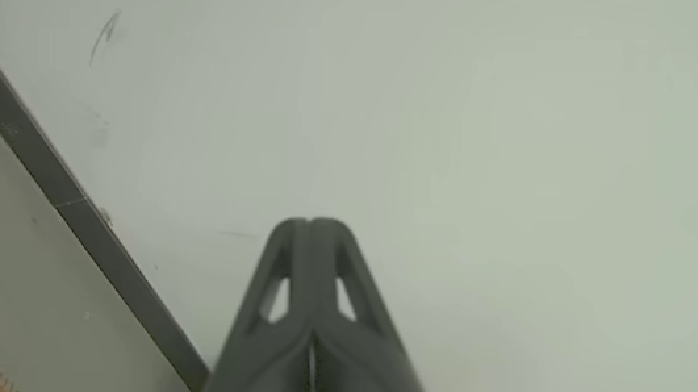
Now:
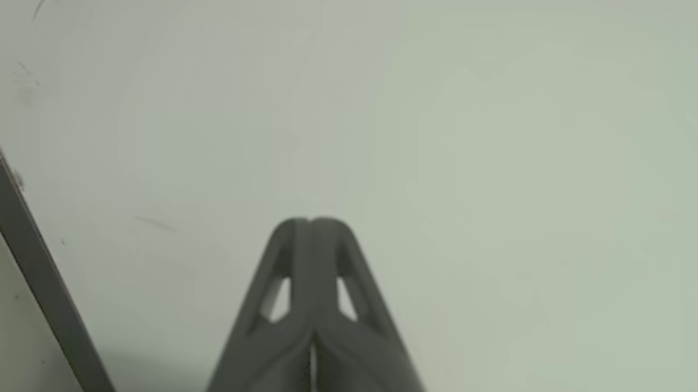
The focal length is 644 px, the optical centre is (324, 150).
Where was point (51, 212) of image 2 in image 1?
[142, 241]
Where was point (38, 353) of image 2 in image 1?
[154, 375]
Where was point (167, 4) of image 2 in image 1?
[209, 26]
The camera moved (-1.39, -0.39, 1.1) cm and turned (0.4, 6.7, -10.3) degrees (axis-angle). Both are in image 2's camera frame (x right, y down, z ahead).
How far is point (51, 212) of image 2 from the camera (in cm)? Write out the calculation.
Same point in image 1: (142, 241)
Lens distortion: small
Corrected for the turn = (142, 241) rotated by (-0.4, -6.7, 10.3) degrees = (43, 207)
Shift in x = 43 - 51 = -8 px, too small to triangulate
Depth ≈ 71.8 cm
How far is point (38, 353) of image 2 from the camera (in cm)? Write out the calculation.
Same point in image 1: (154, 375)
Lens distortion: small
Corrected for the turn = (154, 375) rotated by (-0.4, -6.7, 10.3) degrees = (30, 347)
Shift in x = 30 - 38 = -8 px, too small to triangulate
Depth ≈ 78.7 cm
